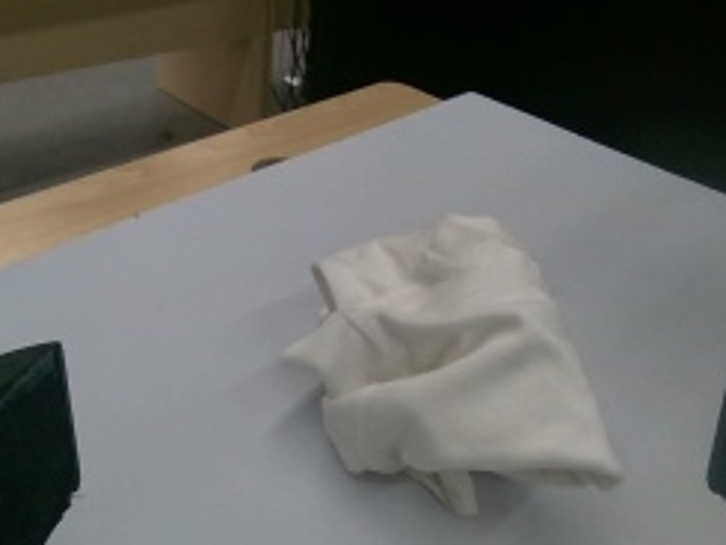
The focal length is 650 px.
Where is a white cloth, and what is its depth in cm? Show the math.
Location: (440, 350)
Edge pixels: (327, 428), (563, 333)
Span in the image = √((563 - 327)² + (428 - 333)²) = 254 px
Physical span ≈ 10.6 cm
Distance = focal length · physical span / span in the image = 650 · 10.6 / 254 = 27.1 cm
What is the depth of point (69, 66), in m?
1.54
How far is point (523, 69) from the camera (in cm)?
98.1
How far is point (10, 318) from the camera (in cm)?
35.3
